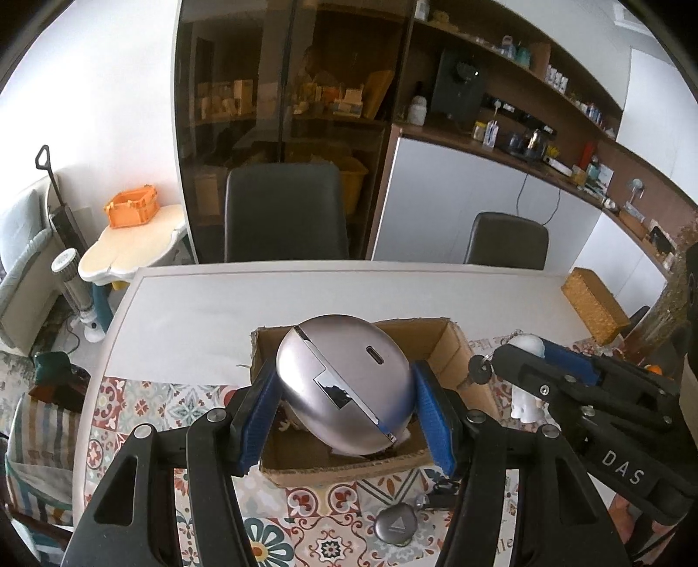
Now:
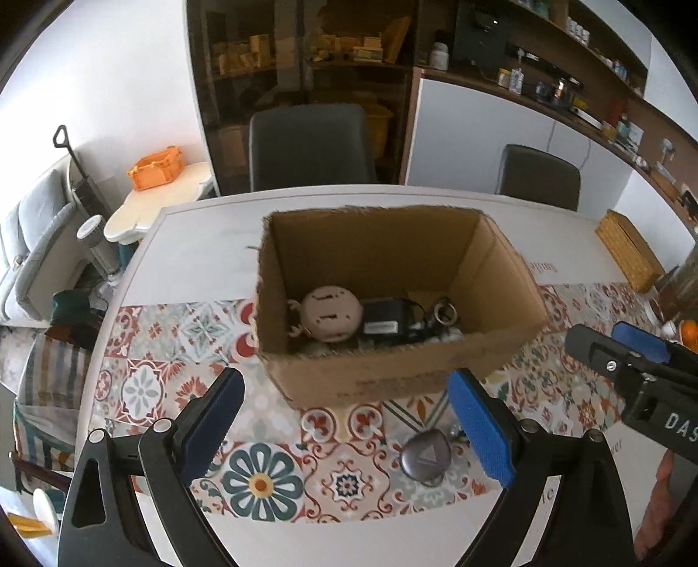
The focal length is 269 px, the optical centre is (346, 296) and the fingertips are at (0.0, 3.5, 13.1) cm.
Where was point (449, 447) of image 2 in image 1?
[415, 516]
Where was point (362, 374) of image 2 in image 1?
[340, 474]
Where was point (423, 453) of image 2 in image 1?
[393, 524]
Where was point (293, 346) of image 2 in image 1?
[281, 438]
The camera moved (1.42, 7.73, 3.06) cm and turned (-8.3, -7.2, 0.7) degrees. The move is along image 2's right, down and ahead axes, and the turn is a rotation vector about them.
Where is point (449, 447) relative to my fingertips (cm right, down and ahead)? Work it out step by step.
Same point in image 1: (415, 516)
Lens distortion: too large to triangulate
Estimated depth: about 23.2 cm
Right of the camera: about 10.7 cm
Down from the camera: about 15.7 cm
Offset = (right, down, depth) - fingertips = (10.7, 15.7, 23.2) - (0.0, 3.5, 13.1) = (10.7, 12.2, 10.1) cm
Is that point where the fingertips would close? no
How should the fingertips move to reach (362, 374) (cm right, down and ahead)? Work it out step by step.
Same point in image 1: (340, 474)
Lens distortion: too large to triangulate
Estimated depth: about 19.3 cm
Right of the camera = (x - centre x) * depth / focal length = (362 - 346) * 19.3 / 269 = 1.1 cm
Down from the camera = (y - centre y) * depth / focal length = (374 - 296) * 19.3 / 269 = 5.6 cm
Offset = (right, down, depth) - fingertips = (1.1, 5.6, 19.3) - (0.0, 3.5, 13.1) = (1.1, 2.1, 6.2) cm
Is that point where the fingertips would close? no
